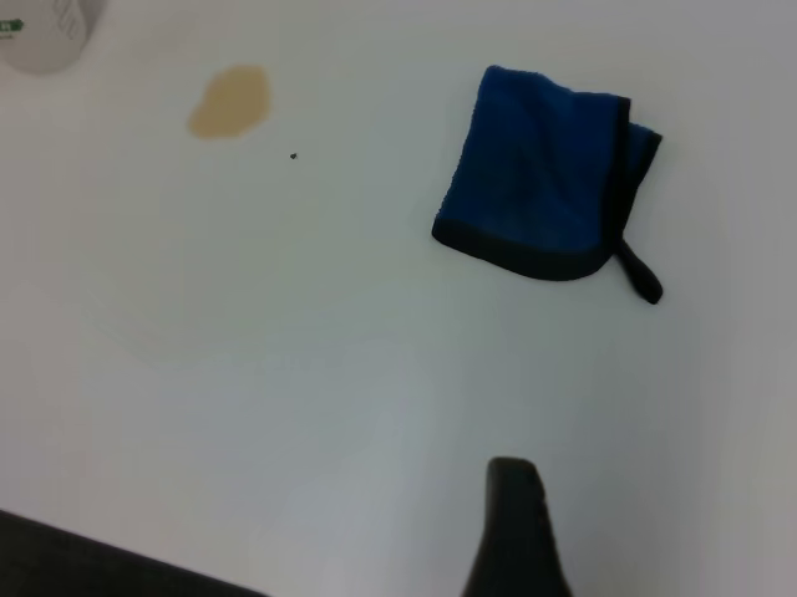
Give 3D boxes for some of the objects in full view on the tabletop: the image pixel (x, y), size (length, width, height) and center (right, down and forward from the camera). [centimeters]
- blue cloth: [548, 175], [13.1, 11.9, 1.8], [10.0, -6.9, 45.5] cm

